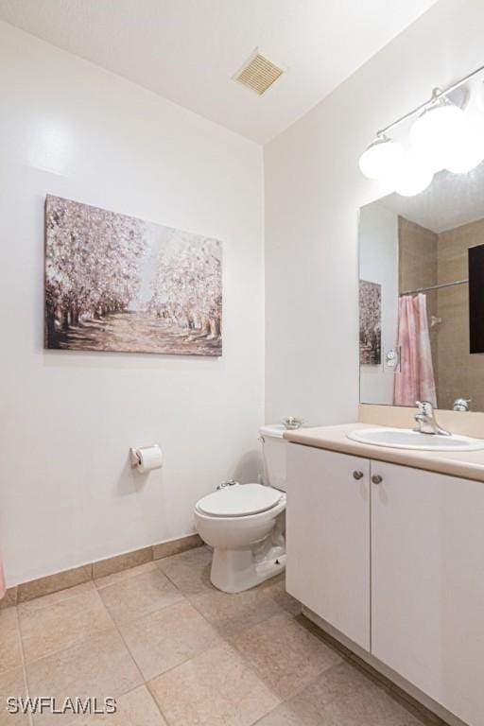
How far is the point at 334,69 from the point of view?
186 centimetres

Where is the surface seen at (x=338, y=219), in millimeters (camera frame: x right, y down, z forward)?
(517, -764, 1958)

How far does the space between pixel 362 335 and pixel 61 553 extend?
178 centimetres

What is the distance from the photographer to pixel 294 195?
2.24 m

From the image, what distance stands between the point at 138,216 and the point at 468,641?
84.2 inches

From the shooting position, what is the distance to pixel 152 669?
4.10ft

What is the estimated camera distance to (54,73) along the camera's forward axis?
5.71ft

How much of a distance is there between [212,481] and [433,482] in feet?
4.75

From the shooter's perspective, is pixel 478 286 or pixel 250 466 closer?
pixel 478 286

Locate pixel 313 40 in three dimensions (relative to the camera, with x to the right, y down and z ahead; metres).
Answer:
(0.33, -1.50, 1.70)

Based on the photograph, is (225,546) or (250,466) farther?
(250,466)

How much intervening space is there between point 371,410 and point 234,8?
73.7 inches

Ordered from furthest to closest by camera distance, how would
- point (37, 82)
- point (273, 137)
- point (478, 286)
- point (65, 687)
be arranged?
point (273, 137), point (37, 82), point (478, 286), point (65, 687)

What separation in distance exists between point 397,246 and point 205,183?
3.95ft

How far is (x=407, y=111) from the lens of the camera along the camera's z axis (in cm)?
164

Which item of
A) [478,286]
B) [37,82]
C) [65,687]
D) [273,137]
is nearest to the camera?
[65,687]

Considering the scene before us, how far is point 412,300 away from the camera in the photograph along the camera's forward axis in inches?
64.5

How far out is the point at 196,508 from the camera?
1.70 m

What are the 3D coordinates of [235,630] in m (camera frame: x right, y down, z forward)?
(-0.02, 1.05, 1.43)

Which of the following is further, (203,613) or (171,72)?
(171,72)

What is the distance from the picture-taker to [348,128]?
6.26ft

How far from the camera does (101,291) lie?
182 cm

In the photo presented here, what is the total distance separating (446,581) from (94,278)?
1.81 meters
